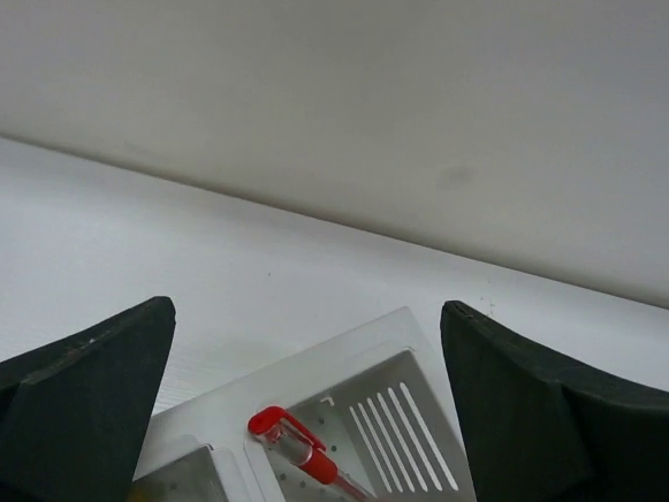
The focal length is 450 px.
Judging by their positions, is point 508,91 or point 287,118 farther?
point 287,118

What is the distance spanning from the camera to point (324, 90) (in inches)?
10.49

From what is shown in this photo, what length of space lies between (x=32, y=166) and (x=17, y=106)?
0.136ft

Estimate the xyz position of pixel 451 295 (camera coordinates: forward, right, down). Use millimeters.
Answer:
(377, 97, 37)

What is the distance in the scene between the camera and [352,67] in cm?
25.1

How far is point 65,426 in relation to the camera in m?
0.086

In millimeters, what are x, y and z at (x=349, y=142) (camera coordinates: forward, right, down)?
(301, 10, -72)

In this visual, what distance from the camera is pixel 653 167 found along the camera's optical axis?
0.996ft

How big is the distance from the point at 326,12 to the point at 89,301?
0.222m

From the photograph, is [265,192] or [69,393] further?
[265,192]

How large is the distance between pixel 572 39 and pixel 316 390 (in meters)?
0.213

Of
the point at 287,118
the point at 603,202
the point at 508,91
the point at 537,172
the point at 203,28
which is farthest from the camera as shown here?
the point at 603,202

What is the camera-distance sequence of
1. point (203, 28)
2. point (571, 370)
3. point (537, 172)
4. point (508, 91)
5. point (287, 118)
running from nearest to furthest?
point (571, 370) < point (203, 28) < point (508, 91) < point (287, 118) < point (537, 172)

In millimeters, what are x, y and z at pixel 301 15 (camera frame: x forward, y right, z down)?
(227, -17, -119)

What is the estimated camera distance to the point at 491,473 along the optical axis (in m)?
0.106

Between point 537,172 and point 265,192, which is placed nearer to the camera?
point 537,172

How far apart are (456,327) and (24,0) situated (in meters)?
0.266

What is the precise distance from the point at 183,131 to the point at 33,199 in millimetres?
113

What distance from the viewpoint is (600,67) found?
242 millimetres

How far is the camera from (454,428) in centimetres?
18.6

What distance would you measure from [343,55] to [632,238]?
29.1cm

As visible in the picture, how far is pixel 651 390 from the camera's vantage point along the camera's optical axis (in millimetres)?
78

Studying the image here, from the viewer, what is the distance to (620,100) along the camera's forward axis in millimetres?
260
